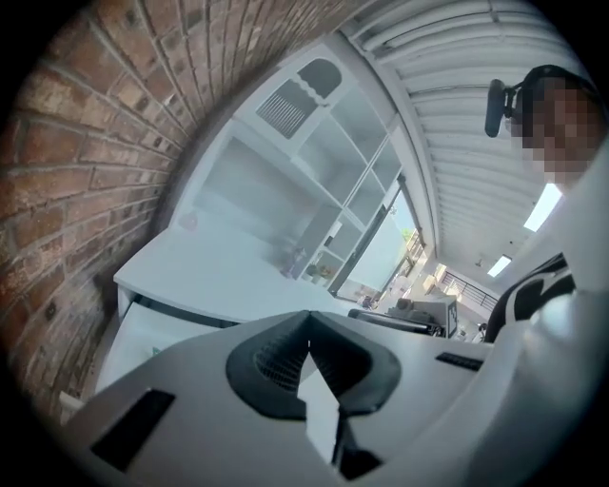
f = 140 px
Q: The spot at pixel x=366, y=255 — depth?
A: Close to 2.20 m.
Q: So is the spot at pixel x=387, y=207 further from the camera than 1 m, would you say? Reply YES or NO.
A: YES
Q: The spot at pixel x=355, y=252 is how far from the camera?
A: The depth is 2.04 m.
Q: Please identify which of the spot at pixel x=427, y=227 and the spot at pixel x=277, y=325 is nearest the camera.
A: Should be the spot at pixel x=277, y=325.
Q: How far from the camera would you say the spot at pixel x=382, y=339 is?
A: Depth: 0.06 m.
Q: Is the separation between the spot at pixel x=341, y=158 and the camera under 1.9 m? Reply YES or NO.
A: YES
